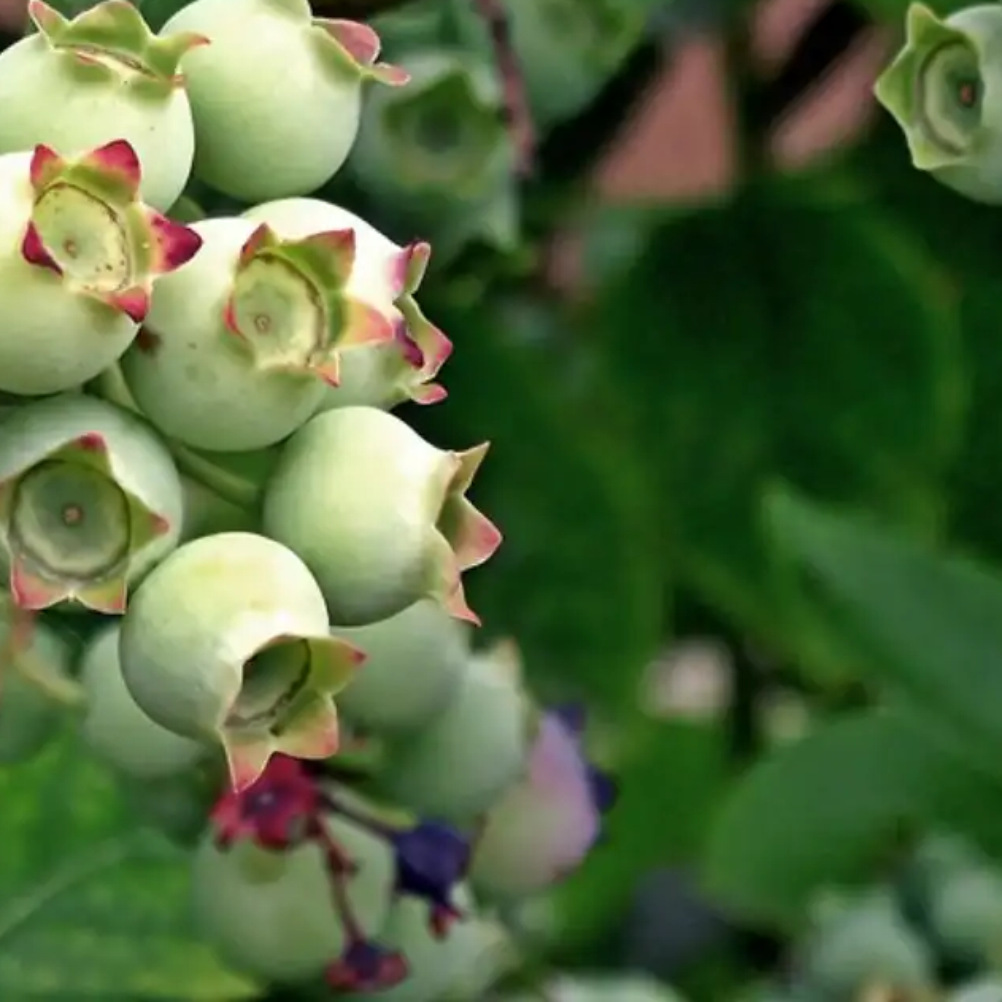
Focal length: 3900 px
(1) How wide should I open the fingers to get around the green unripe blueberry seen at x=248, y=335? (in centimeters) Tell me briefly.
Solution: Maybe 1 centimetre.
